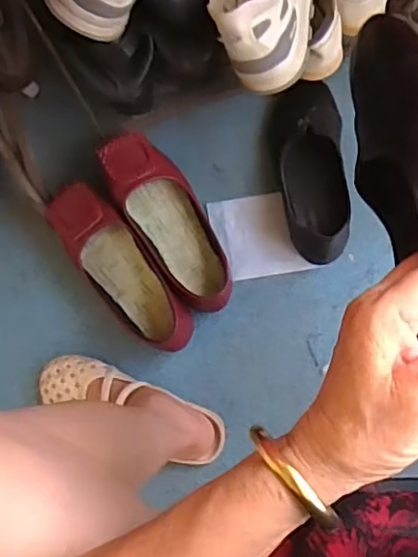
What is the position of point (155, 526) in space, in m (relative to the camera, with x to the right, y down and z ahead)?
(-0.025, 0.119, 0.286)

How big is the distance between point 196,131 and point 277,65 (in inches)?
6.21

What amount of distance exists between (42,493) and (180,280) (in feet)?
1.39

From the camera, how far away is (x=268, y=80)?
679 millimetres

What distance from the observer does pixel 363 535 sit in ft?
1.52

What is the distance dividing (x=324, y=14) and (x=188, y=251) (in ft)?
1.04

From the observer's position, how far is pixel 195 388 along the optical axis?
0.76 m

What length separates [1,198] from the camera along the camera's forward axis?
0.82m

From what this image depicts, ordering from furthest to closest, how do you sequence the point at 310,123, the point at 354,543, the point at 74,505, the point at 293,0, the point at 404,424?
the point at 310,123 > the point at 293,0 > the point at 354,543 > the point at 74,505 > the point at 404,424

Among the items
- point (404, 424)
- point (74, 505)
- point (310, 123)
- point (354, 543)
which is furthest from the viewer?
point (310, 123)

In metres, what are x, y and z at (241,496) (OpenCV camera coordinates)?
(0.015, 0.098, 0.266)

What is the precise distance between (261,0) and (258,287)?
1.050 feet

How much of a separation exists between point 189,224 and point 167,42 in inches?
8.16

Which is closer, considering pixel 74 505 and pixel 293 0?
pixel 74 505

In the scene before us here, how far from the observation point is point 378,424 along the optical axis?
9.60 inches

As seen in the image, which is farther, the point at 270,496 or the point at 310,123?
the point at 310,123

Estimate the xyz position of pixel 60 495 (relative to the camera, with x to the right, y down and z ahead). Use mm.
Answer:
(-84, 124, 347)

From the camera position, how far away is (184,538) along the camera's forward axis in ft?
0.88

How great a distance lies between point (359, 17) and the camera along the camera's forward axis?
70.4 centimetres

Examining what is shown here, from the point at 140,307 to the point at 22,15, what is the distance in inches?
13.23

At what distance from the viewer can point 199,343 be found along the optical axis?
76.1 cm

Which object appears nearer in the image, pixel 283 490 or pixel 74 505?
pixel 283 490

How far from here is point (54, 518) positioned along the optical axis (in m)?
0.34
